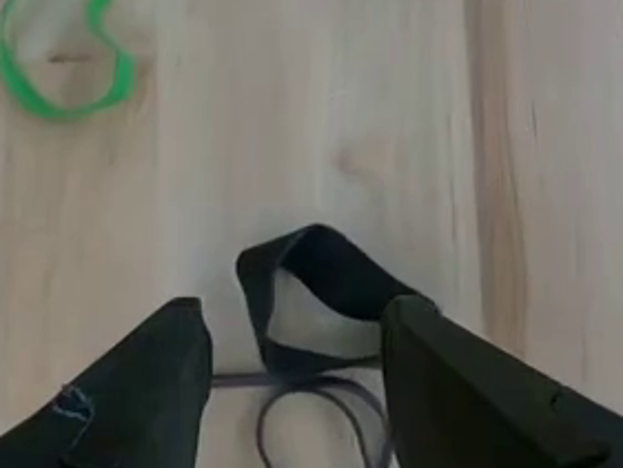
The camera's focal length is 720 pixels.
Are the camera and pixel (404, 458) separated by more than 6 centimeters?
Yep.
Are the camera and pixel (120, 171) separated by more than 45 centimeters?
Nope.
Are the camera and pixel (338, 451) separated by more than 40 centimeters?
Nope.
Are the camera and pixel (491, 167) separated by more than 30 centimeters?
Nope.
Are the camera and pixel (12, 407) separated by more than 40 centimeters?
Nope.
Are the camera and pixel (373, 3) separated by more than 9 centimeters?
Yep.
